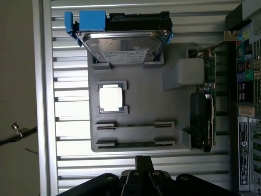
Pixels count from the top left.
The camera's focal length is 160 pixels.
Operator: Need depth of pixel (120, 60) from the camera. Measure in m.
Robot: 0.263 m from the camera.
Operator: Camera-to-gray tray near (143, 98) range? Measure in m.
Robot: It's roughly 0.312 m from the lens.
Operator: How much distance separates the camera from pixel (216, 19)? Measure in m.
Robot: Maybe 0.317 m.
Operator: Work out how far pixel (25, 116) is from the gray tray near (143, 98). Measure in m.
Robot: About 1.256 m.
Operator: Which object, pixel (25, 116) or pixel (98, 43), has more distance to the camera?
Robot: The farther one is pixel (25, 116).
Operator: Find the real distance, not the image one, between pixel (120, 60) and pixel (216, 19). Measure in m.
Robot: Around 0.218 m.
